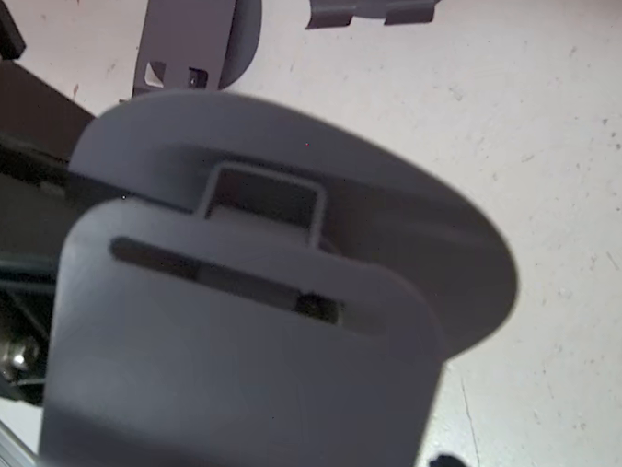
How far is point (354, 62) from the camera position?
1.143 feet

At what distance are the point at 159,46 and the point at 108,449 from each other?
30.0cm

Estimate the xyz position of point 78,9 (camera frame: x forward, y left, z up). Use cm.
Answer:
(40.9, 16.8, 15.0)

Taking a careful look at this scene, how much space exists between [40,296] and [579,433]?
27.4 cm

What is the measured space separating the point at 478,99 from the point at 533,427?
147mm

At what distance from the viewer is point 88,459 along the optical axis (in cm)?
10.2

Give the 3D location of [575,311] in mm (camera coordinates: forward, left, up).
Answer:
(324, -116, -30)

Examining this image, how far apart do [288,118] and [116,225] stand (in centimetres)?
3.2

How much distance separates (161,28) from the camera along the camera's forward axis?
0.360 m

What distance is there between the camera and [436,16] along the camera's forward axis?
1.095ft

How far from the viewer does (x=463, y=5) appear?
33.0cm

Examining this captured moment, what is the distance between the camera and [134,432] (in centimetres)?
10.1

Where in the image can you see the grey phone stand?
(244, 356)

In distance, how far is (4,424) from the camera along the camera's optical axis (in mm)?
445

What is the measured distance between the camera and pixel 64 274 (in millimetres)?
96

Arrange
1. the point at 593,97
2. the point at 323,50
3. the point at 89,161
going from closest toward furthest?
the point at 89,161, the point at 593,97, the point at 323,50

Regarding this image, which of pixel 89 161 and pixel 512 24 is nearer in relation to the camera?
pixel 89 161

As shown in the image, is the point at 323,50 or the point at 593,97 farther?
the point at 323,50
